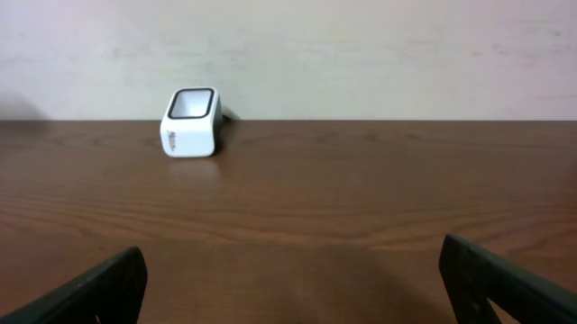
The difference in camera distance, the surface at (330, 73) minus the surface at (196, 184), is 0.131 meters.
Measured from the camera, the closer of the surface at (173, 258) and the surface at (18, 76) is the surface at (173, 258).
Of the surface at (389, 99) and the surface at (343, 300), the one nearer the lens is the surface at (343, 300).
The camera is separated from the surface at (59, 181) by 0.455 meters.
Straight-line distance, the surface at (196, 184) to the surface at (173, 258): 0.138 meters.
